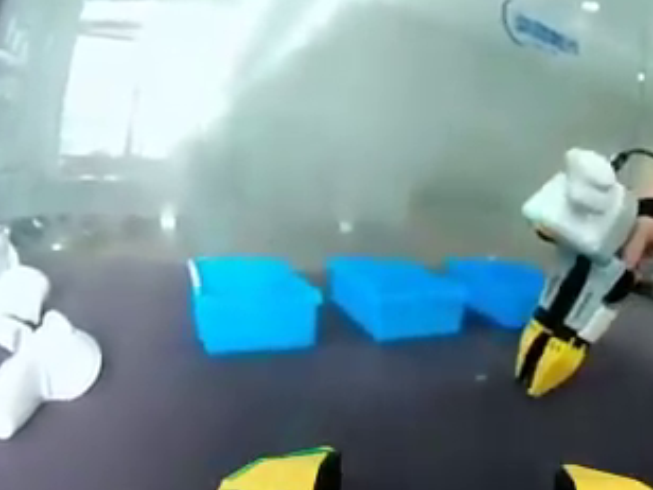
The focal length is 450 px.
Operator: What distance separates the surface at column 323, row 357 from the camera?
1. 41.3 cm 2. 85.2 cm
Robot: 1. 41.3 cm
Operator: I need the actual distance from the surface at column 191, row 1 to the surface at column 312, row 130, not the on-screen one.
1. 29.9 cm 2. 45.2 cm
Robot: 1. 29.9 cm
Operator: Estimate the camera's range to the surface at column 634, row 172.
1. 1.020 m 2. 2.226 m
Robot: 1. 1.020 m
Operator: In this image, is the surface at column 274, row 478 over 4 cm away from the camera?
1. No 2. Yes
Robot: 2. Yes
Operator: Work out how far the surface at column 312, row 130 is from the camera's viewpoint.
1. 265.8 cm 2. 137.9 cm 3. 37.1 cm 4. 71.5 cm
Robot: 4. 71.5 cm
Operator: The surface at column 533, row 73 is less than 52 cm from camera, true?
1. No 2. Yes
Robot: 1. No
